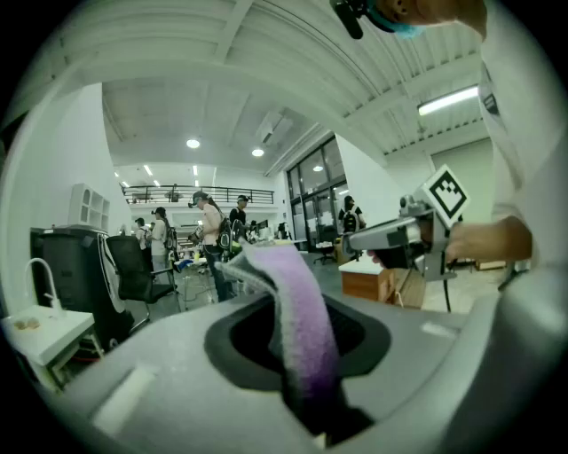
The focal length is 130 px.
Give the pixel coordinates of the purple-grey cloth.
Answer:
(300,328)

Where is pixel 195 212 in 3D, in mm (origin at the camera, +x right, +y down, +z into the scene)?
(-3925, -514, 4821)

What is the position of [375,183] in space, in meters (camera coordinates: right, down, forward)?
(2.216, -1.074, 3.103)

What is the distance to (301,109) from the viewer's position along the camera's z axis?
1.35 metres

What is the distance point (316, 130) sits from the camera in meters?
4.31

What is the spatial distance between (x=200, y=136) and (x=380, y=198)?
704.9 cm

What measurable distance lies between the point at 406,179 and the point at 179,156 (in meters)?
8.20

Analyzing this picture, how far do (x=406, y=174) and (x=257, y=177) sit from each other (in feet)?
21.02

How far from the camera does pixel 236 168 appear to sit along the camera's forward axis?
240.10 inches

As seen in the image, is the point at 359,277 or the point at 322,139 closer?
the point at 359,277

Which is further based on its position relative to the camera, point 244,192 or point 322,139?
point 244,192

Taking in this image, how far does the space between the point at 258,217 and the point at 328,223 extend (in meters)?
3.65

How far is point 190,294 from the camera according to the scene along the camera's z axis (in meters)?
1.86

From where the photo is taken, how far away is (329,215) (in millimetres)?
4877

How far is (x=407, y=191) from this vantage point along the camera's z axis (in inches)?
97.23

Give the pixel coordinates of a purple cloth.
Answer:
(302, 310)

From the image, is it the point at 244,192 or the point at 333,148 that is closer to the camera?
the point at 333,148

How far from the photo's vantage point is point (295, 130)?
4976 mm

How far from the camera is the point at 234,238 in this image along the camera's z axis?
5.025 ft
